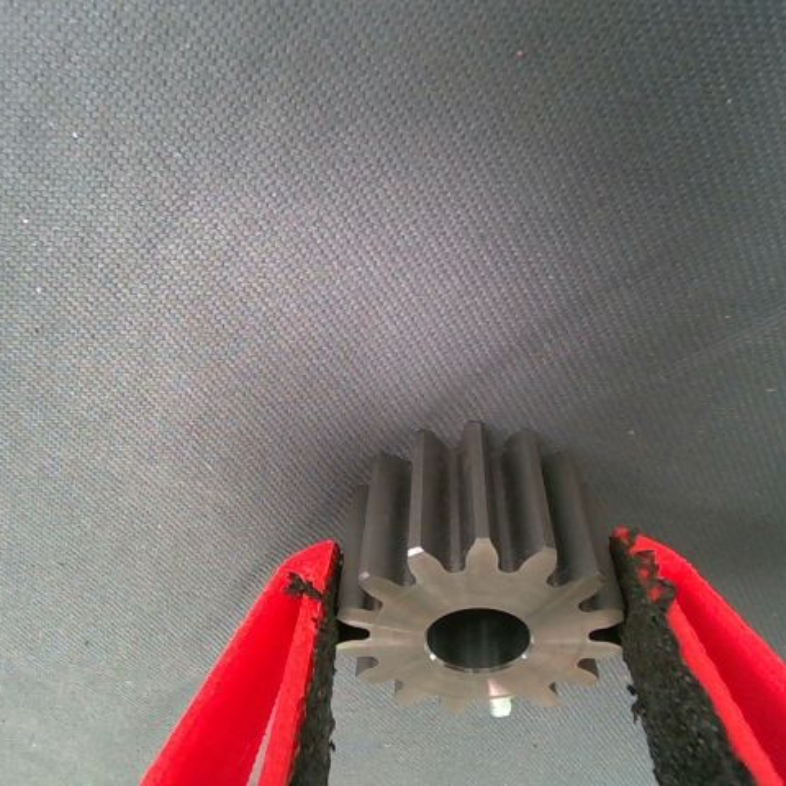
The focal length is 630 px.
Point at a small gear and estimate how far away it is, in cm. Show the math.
Position in the image: (478, 593)
Edge pixels: (345, 551), (617, 585)
Size in pixels = √((617 - 345)² + (585 - 551)²) = 274 px
Physical size ≈ 3.7 cm
Depth = focal length × physical size / size in pixels = 630 × 3.7 / 274 = 8.5 cm
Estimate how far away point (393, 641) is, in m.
0.09
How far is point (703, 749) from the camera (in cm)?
6.3
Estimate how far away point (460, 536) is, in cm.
8.2
